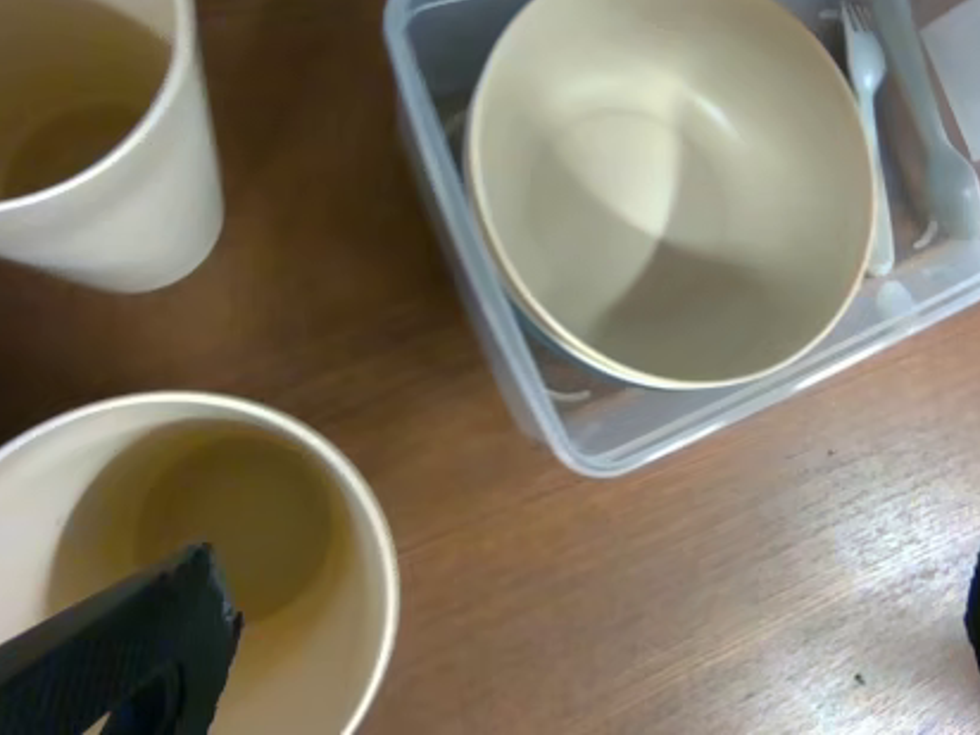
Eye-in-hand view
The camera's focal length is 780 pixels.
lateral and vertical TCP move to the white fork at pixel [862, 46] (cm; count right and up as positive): [+14.3, +1.4]
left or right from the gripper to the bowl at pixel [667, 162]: right
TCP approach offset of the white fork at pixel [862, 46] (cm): 38.3
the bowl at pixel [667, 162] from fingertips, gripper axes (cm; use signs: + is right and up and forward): [+2.8, -2.6, +28.5]
